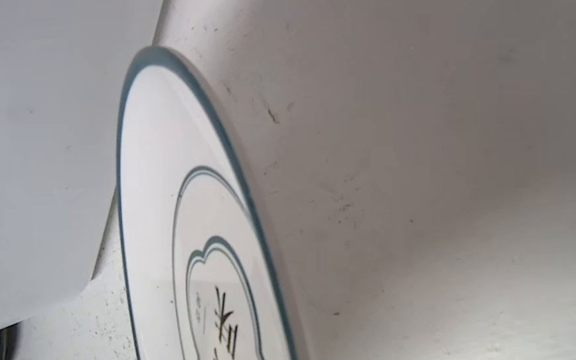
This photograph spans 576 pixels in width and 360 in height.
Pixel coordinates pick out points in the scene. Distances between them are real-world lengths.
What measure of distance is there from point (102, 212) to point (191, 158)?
153 mm

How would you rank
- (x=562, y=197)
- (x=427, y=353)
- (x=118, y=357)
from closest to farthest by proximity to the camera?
(x=562, y=197)
(x=427, y=353)
(x=118, y=357)

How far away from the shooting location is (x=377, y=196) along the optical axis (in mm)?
193

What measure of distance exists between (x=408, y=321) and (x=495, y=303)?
38 mm

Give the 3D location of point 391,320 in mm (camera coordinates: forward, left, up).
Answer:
(191, -47, -59)

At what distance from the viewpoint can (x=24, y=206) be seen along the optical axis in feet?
0.71

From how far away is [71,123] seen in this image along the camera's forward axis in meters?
0.22

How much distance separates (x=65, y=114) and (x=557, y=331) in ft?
0.73

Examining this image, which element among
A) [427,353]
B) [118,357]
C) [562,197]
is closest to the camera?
[562,197]

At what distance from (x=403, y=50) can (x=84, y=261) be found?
0.696 feet

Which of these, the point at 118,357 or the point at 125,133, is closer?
the point at 125,133

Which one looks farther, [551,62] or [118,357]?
[118,357]

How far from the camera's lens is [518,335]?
161 millimetres

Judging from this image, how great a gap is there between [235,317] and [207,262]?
0.02 m

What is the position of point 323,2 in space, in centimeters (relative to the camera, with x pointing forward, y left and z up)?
(20.4, -1.7, 7.0)

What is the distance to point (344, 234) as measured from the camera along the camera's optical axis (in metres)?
0.20

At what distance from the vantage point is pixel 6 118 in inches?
7.51

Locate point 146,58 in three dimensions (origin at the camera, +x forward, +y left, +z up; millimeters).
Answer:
(132, 38, 30)

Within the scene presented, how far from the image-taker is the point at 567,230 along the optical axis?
152mm

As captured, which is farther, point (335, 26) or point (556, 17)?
point (335, 26)

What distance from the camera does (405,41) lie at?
0.18 meters

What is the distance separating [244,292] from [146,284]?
0.213ft

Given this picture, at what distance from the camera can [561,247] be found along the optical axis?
15.3 centimetres
